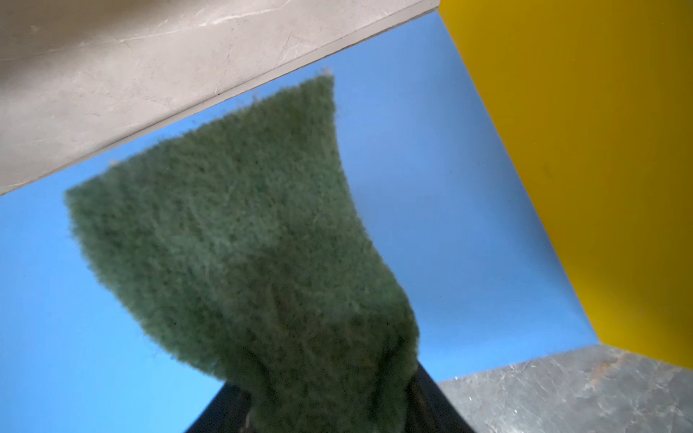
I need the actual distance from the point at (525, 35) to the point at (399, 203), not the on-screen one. Just about 8.8 centimeters.
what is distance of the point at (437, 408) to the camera The point at (437, 408) sits about 6.2 centimeters away.
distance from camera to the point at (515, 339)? I'd estimate 11.9 centimeters.
